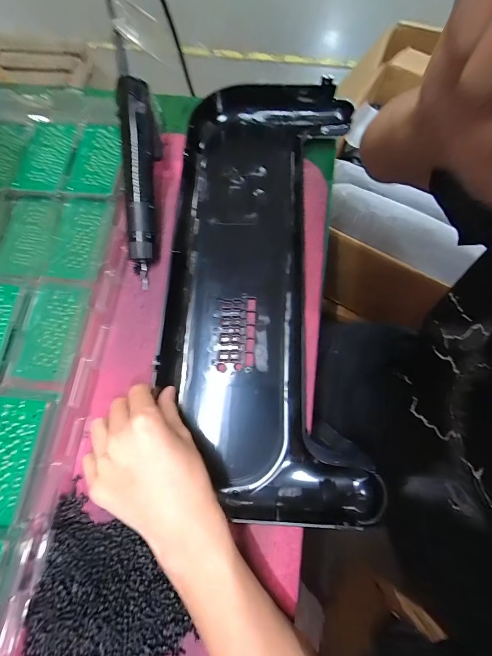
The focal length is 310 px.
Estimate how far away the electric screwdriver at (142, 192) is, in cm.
35.7
